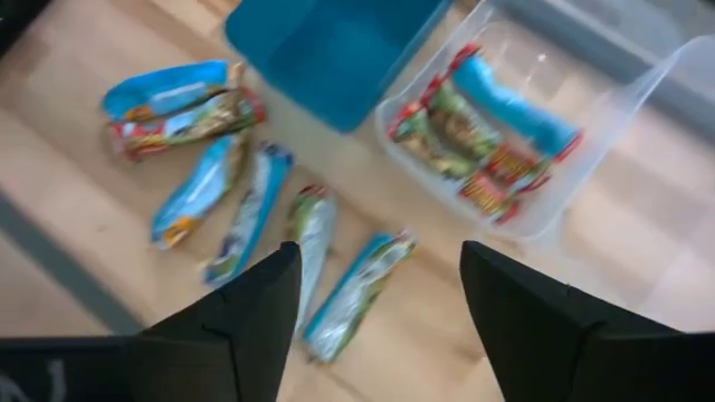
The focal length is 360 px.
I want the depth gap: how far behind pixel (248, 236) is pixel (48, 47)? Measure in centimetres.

6.2

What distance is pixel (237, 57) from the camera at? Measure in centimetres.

34.5

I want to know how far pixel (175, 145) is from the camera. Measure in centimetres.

31.5

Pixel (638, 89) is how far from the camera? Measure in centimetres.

32.6

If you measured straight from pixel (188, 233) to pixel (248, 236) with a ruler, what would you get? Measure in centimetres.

7.0

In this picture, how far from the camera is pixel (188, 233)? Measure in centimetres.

32.0

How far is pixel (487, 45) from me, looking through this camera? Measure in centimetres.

33.9

